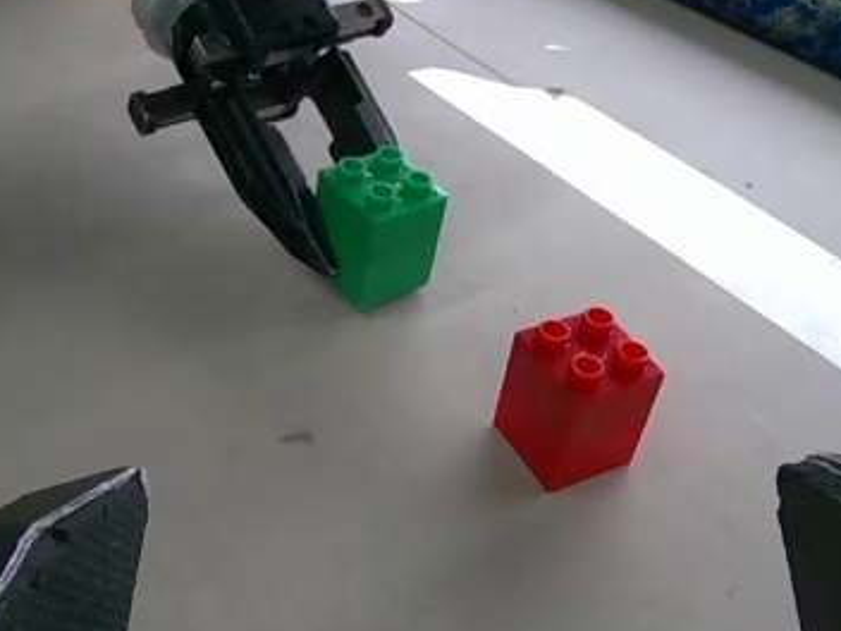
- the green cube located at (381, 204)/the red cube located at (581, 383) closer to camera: The red cube.
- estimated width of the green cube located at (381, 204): 37 millimetres.
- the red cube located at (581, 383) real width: 46 millimetres.
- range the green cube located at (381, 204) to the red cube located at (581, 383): 91 millimetres.
